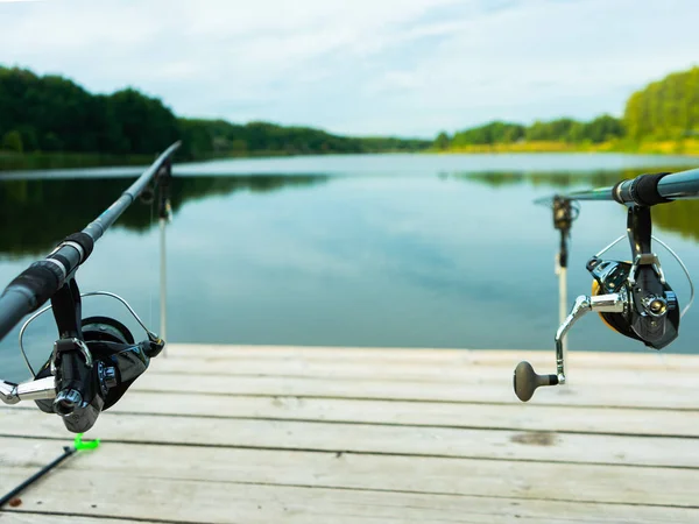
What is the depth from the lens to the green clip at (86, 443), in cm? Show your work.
Edges: (73, 442), (100, 442)
True size across the line of sight ≈ 8.0 cm
Size in pixels = 100 - 73 = 27 px
Focal length ≈ 710 px
Distance = focal length × true size / size in pixels = 710 × 8.0 / 27 = 210.4 cm
